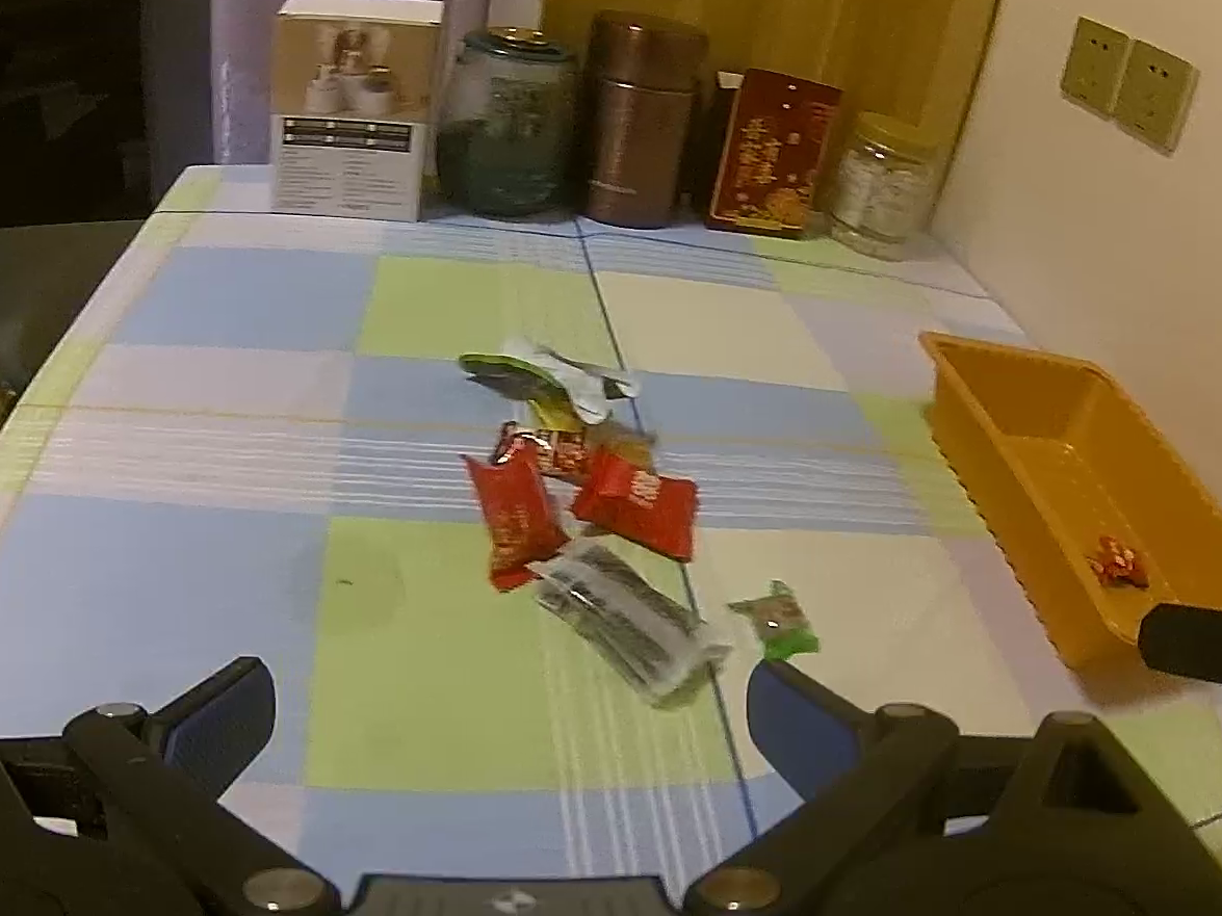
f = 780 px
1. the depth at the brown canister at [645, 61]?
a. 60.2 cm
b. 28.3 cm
a
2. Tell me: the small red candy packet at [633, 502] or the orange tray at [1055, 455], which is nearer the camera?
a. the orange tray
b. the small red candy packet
b
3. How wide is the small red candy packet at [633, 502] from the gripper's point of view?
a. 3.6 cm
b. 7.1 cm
a
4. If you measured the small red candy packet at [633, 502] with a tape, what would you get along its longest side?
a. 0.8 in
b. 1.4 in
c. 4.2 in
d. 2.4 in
d
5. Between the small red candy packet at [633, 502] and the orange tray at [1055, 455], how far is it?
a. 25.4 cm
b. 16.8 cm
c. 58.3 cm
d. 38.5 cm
d
